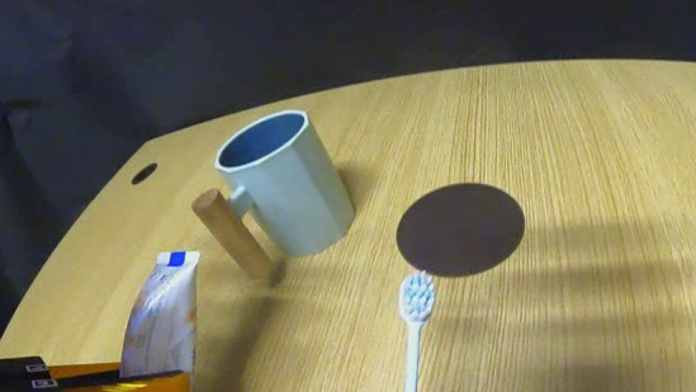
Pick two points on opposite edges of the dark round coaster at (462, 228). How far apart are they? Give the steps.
Physical size ≈ 9.4 cm
Edges: (397, 229), (524, 229)
Size in pixels = 524 - 397 = 127 px
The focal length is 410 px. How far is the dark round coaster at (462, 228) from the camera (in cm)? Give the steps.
Distance = focal length · physical size / size in pixels = 410 · 9.4 / 127 = 30.3 cm
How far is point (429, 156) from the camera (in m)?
0.362
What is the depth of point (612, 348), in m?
0.200
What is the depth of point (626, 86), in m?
0.361
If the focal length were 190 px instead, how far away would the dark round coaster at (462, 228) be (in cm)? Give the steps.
Distance = focal length · physical size / size in pixels = 190 · 9.4 / 127 = 14.1 cm
